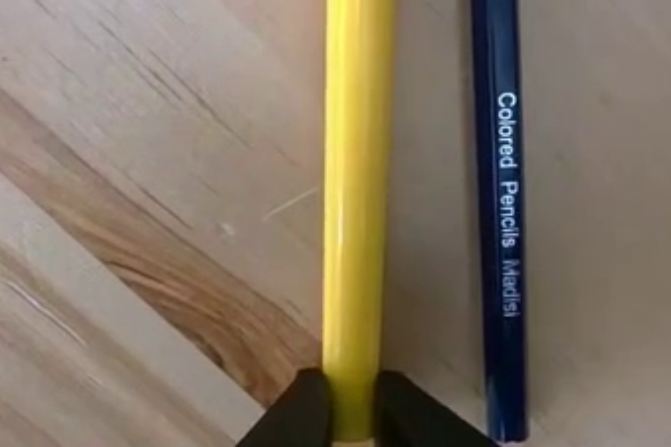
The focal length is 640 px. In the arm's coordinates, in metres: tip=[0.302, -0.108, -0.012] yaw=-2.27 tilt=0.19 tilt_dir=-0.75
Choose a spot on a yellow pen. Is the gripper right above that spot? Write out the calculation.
Yellow pen: at (363, 159)
Spot straight below the gripper: (357, 386)
Error right in the picture ~ -0.001 m
Error up in the picture ~ 0.041 m
Picture right, in the arm's axes = (cos(yaw), sin(yaw)) = (cos(-2.27), sin(-2.27)) = (-0.644, -0.765)
Picture up, in the arm's axes = (-sin(yaw), cos(yaw)) = (0.765, -0.644)
Move = error right * picture right + error up * picture up = -0.001 * (-0.644, -0.765) + 0.041 * (0.765, -0.644) = (0.032, -0.026) m
Target = tip + move = (0.302, -0.108) + (0.032, -0.026) = (0.334, -0.134) m
Length of the move = sqrt(0.032**2 + (-0.026)**2) = 0.041 m
Lined up (within 0.02 m)? 0.041 >= 0.02, so no
